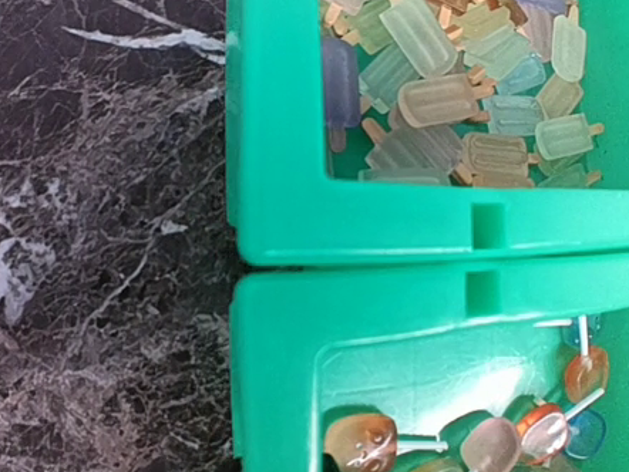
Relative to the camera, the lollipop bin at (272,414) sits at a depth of 6 cm.
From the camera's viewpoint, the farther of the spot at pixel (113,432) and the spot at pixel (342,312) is the spot at pixel (113,432).
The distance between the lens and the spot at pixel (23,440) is 14 cm.
